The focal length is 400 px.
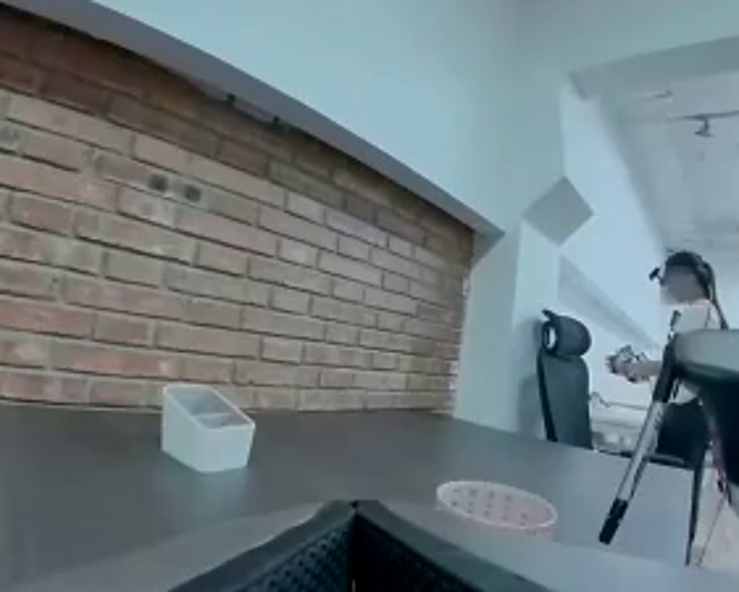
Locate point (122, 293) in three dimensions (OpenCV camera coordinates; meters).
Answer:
(-0.459, -0.005, 0.661)

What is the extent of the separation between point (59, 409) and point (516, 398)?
1.354 meters

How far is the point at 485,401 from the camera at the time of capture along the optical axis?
4.482ft

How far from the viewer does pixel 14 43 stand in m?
0.485

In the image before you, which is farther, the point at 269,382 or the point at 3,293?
the point at 269,382

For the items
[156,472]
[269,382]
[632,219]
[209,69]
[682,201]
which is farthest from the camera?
[682,201]

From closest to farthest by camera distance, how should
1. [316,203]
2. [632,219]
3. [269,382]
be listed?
[269,382] < [316,203] < [632,219]

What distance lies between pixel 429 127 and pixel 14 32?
102.7 cm

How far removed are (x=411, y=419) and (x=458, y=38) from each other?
1.274 metres

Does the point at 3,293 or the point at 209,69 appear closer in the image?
the point at 3,293

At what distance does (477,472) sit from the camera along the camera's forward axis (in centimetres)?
66.1

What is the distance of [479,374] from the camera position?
139.7cm

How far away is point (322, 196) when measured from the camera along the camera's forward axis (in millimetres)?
1000

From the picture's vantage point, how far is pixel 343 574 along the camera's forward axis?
0.313 feet

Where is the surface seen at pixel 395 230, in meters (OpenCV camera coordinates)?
(0.081, -0.202, 1.206)

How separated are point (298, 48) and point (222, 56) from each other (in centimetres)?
19.4

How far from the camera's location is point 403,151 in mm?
1025

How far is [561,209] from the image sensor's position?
1.462m

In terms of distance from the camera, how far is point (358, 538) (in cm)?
9.9

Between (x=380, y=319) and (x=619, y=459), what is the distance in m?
0.736

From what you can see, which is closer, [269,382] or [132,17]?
[132,17]

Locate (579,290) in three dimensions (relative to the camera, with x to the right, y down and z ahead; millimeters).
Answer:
(1327, -34, 2357)

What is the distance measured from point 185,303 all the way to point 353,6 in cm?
84.6
